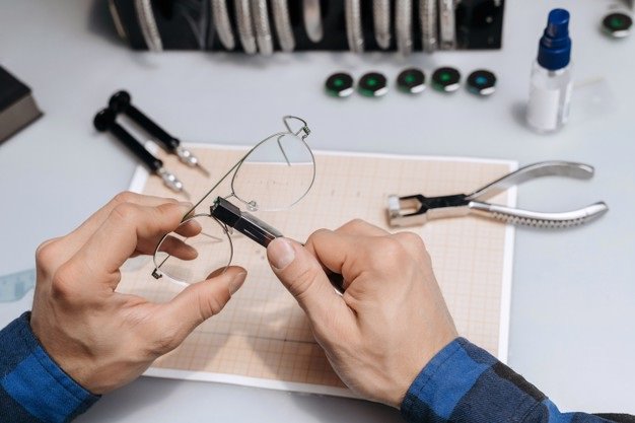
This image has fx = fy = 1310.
Who's closer to the camera, the black handled tool at x=153, y=129 or the eyeglasses at x=252, y=191? the eyeglasses
How wide must the gripper open to fit around the blue spray bottle at x=551, y=76? Round it. 3 cm
What depth would a depth sensor at the camera report for the blue spray bottle at x=551, y=76? Round it. 97 cm
Quick question, how long is the black handled tool at x=153, y=129? Round it. 10 cm
The grid paper at x=331, y=203 — depth? Round it. 97 cm
Measure longest side of the blue spray bottle at x=551, y=76. Round it. 9 cm
Along whichever side is longest, how long is the grid paper at x=331, y=203? Round it. 28 cm
